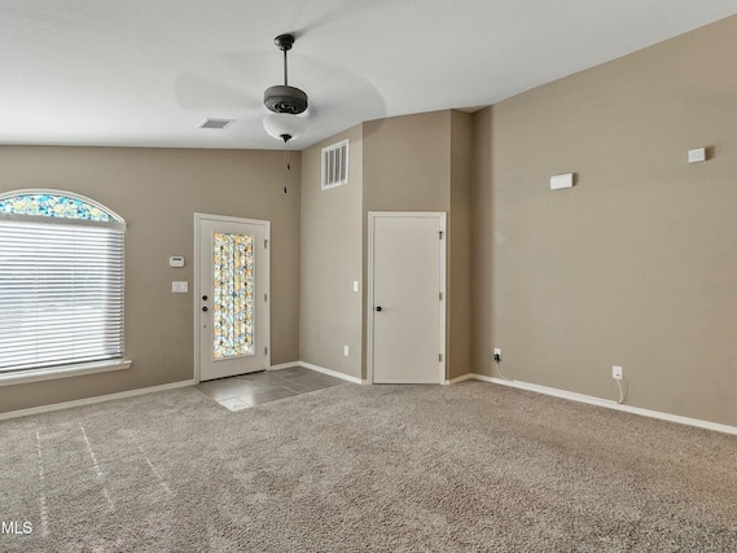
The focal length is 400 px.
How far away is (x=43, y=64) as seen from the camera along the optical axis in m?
2.60

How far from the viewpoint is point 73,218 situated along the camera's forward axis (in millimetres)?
4062

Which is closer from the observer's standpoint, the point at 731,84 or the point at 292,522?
the point at 292,522

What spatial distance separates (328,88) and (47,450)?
3.76 m

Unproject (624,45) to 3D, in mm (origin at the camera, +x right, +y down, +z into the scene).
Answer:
(2249, -2027, 3630)

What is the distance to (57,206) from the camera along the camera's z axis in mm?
3996

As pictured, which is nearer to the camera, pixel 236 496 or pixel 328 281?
pixel 236 496

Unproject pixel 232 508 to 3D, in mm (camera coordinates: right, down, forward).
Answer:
(-773, 1313, 2267)

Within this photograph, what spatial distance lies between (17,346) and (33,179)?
163 cm

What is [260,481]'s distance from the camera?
2.57m

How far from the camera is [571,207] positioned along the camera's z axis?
167 inches

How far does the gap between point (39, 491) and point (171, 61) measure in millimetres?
2937

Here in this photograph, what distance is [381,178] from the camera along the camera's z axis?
192 inches

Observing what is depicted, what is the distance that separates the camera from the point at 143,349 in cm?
450

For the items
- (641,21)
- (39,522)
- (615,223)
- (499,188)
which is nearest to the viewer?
(39,522)

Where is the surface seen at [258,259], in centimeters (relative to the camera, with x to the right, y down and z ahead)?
(-151, -23, 546)

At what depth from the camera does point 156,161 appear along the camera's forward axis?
4.59 metres

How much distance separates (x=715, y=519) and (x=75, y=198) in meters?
5.64

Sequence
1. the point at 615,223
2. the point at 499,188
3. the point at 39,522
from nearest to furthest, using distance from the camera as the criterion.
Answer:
the point at 39,522
the point at 615,223
the point at 499,188

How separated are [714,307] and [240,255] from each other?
4915 millimetres

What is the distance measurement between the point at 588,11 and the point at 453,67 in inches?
41.9

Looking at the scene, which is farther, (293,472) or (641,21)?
(641,21)

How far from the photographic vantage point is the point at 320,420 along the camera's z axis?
366cm
